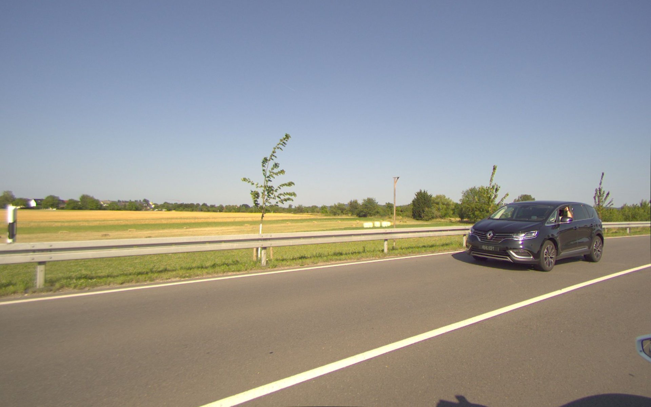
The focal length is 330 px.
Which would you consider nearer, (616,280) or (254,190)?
(616,280)

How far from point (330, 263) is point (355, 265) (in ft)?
2.05

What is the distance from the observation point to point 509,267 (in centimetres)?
792

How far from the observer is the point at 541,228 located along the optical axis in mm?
8284

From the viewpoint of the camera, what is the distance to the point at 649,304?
5.27 meters

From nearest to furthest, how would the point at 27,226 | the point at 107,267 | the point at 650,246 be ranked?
the point at 650,246, the point at 107,267, the point at 27,226

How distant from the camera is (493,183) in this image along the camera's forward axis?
20045 millimetres

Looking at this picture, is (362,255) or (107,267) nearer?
(362,255)

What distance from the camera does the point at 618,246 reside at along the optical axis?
12641 mm

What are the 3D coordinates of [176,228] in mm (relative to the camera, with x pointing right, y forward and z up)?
(-24828, 54641, -3490)

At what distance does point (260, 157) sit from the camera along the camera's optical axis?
436 inches

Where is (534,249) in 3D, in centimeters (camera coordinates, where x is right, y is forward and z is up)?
(508, 819, -101)

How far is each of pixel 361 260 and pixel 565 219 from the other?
219 inches

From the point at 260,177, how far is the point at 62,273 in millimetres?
14215

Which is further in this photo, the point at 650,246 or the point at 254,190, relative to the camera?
the point at 650,246

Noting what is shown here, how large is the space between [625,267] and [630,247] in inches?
211

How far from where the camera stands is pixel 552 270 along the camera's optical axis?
7731mm

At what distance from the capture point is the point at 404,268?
769 centimetres

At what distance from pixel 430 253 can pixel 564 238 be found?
3343 millimetres

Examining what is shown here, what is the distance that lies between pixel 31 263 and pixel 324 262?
5489 mm

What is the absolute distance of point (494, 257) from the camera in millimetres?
9163

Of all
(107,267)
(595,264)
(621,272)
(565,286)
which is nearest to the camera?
(565,286)

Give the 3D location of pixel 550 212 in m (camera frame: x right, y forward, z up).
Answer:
(7.27, 10.90, -0.19)
